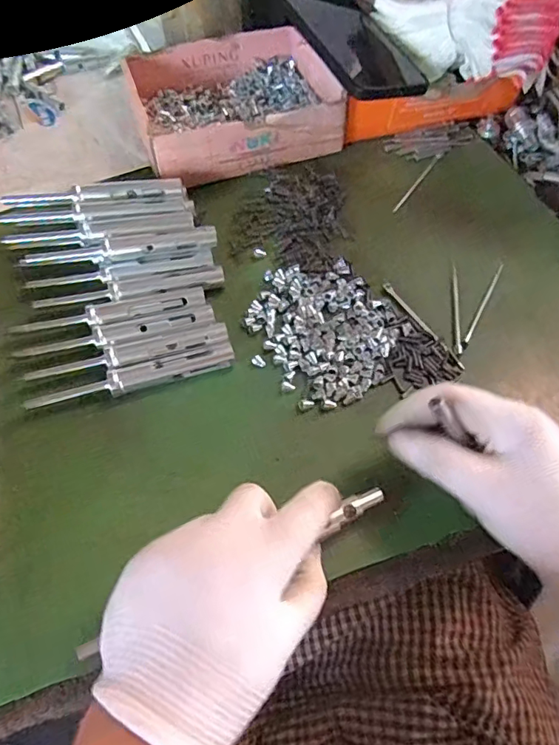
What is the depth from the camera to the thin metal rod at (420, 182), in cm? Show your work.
Edges: (441, 153), (394, 213)
True size across the line of sight ≈ 7.0 cm
Size in pixels = √((441 − 394)² + (213 − 153)²) = 76 px
Focal length ≈ 500 px
Depth = focal length × true size ÷ size in pixels = 500 × 7.0 ÷ 76 = 46.1 cm
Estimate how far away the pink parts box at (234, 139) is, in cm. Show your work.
Edges: (141, 138), (344, 90)
True size across the line of sight ≈ 19.1 cm
Size in pixels = √((344 − 141)² + (138 − 90)²) = 209 px
Depth = focal length × true size ÷ size in pixels = 500 × 19.1 ÷ 209 = 45.7 cm
